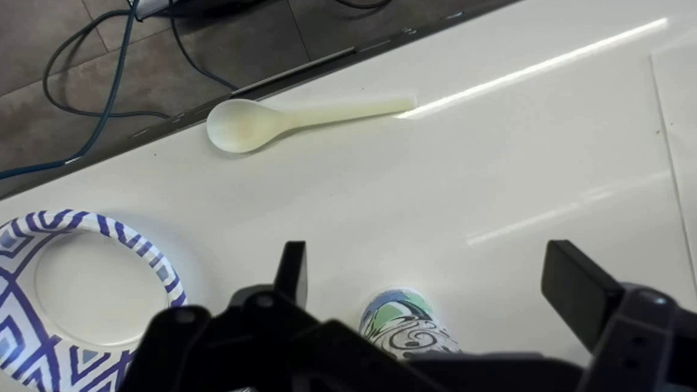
Input: Checking: how far is pixel (321, 46) from my camera right now? Use mm. A rough figure will do.
Output: Close to 1159 mm.
Input: What is the depth value of pixel (362, 255)? Use mm. A rough figure will do.
Output: Looks like 347 mm.
Input: How far is pixel (596, 363) from where the picture was taken? Use mm. A rough figure will do.
Output: Roughly 84 mm.
Input: Which is nearer to us in this shot, pixel (158, 53) or pixel (655, 198)?
Output: Pixel (655, 198) is nearer the lens.
Input: Give me the depth of pixel (315, 33). Use mm. A rough figure will do.
Output: The camera is 1150 mm from pixel (315, 33).
Input: What's the length of the vector from pixel (655, 198) to pixel (315, 33)? Use mm. A rough figure will do.
Output: About 967 mm, straight-line.
